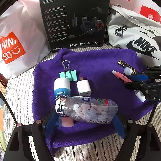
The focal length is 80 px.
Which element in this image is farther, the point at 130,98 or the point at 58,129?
the point at 130,98

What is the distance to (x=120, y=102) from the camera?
0.16m

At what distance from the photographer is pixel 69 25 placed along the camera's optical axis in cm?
19.8

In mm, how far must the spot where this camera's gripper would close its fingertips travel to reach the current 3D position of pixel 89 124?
49

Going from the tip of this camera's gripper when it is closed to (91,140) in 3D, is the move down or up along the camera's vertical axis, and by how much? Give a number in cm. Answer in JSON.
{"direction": "down", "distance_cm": 5.7}

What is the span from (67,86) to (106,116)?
99 millimetres

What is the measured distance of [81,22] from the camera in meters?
0.20

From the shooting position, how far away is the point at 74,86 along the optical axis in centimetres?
18.8

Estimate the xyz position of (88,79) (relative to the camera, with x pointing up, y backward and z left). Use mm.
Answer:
(4, -198, -22)

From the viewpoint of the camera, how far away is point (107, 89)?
179 millimetres

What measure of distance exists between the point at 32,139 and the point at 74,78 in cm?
20.1

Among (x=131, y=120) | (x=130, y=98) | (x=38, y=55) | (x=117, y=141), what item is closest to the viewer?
(x=131, y=120)

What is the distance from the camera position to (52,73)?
0.670ft

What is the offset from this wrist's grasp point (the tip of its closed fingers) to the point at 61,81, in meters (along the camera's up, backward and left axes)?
(0.041, -0.029, 0.047)

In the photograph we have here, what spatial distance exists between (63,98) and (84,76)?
4.58 inches

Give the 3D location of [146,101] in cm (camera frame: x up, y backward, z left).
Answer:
(-5.7, -15.0, -18.9)

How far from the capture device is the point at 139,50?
203mm

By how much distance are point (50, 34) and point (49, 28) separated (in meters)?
0.02

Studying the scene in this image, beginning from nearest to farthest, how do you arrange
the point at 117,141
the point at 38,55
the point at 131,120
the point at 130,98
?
the point at 131,120
the point at 117,141
the point at 130,98
the point at 38,55

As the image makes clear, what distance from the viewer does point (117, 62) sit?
223mm

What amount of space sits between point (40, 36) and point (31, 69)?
12.5 cm

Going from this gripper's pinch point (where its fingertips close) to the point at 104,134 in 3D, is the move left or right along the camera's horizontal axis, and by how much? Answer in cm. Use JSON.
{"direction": "right", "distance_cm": 4.0}

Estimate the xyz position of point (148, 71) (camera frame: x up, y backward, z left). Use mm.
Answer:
(28, -141, -180)

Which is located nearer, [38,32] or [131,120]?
[131,120]

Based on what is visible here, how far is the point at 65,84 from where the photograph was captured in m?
0.16

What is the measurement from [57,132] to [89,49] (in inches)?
11.17

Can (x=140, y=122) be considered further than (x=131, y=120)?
Yes
